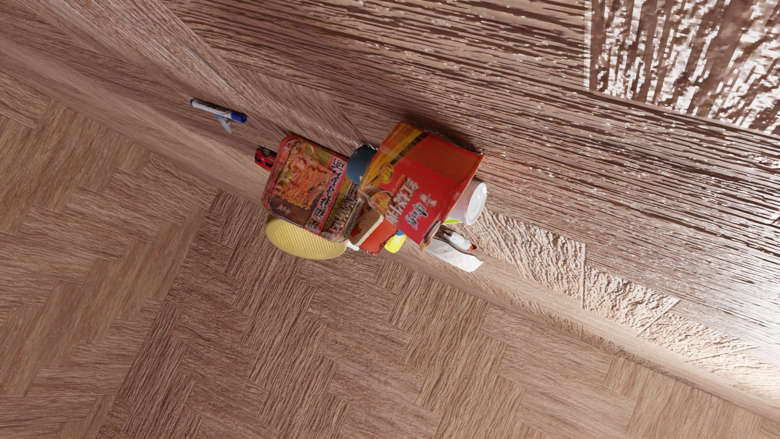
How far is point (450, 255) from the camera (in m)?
1.39
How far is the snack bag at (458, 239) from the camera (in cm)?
130.9
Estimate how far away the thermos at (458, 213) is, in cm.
84.0
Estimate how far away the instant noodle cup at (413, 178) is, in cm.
67.6
